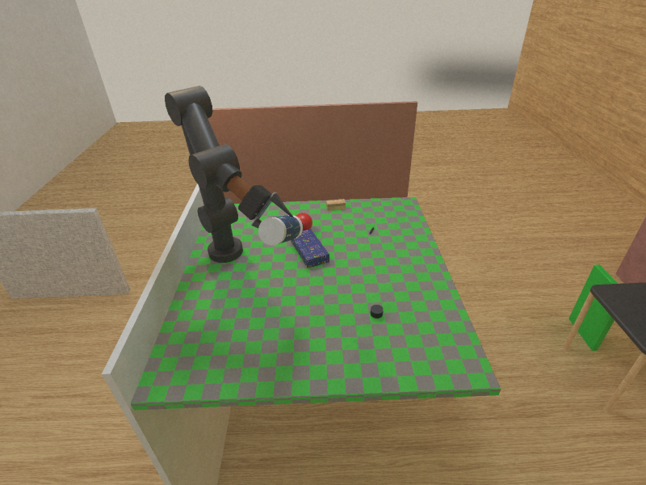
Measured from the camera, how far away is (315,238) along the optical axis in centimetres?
147.7

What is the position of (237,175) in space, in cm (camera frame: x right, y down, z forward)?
(-23.5, -18.6, 108.9)

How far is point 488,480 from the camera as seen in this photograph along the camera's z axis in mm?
1691

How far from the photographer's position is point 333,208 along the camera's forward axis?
67.05 inches

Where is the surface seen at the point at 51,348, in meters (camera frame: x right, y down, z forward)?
(-1.615, 0.631, 2.345)

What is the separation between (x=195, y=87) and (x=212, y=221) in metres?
0.416

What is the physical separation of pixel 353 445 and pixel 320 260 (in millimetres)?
988

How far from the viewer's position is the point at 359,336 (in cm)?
113.4

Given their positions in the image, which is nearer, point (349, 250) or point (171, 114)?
point (171, 114)

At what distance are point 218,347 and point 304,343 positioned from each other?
0.802 feet

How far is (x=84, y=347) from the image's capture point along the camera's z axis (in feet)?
7.688

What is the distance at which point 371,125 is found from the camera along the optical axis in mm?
1778

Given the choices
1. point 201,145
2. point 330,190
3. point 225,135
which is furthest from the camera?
point 330,190

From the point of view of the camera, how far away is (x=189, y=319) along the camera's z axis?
1.207 meters

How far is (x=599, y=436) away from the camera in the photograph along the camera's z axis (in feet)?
6.011

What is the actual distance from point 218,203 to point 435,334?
31.70 inches

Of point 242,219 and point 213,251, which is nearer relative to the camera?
point 213,251
